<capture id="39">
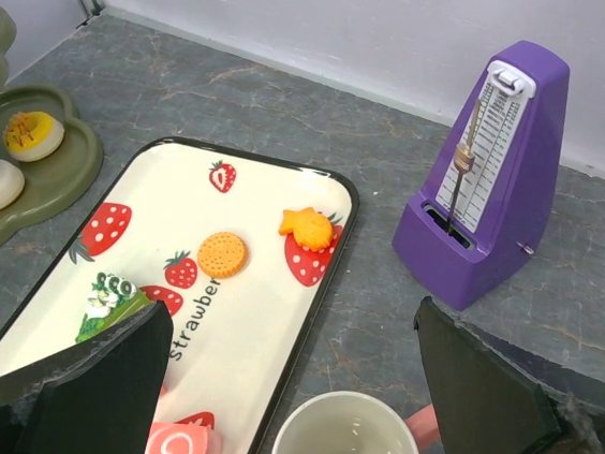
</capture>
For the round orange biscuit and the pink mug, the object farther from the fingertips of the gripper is the round orange biscuit.
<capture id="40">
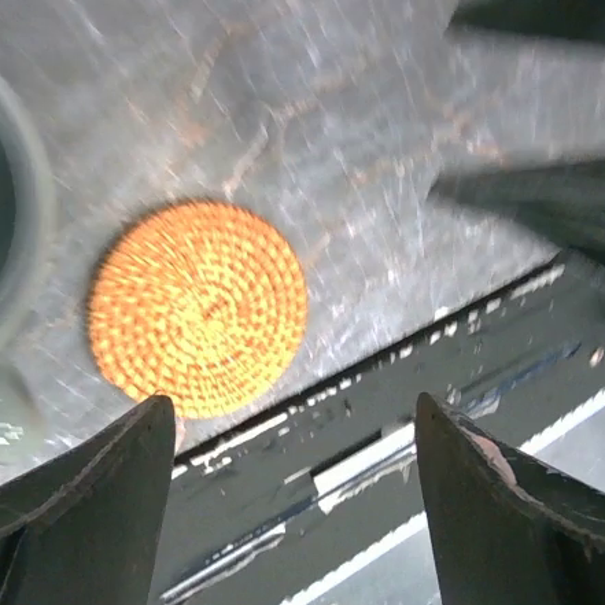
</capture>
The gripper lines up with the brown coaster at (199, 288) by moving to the left.
